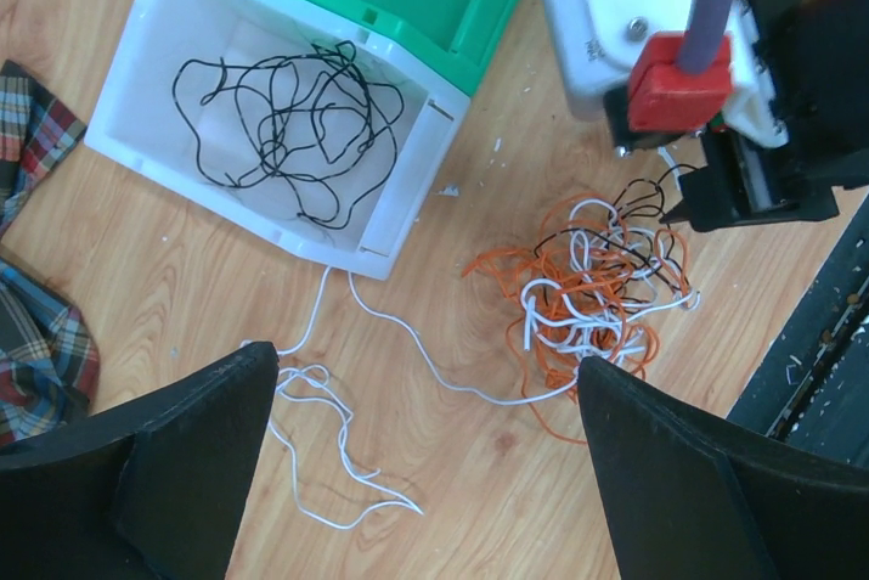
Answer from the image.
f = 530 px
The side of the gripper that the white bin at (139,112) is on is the left.
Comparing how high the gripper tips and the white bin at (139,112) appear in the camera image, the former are lower.
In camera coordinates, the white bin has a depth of 302 millimetres.
